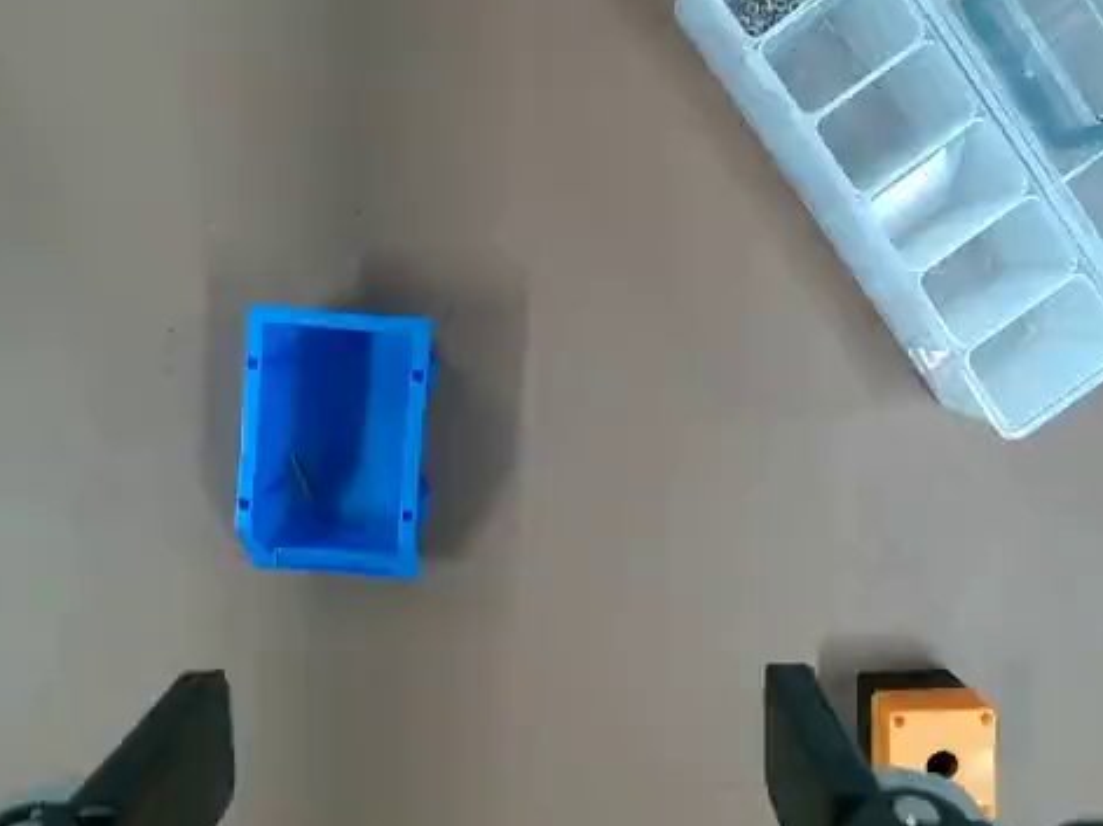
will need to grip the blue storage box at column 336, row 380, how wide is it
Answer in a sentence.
For the blue storage box at column 336, row 380, the width is 11.2 cm.
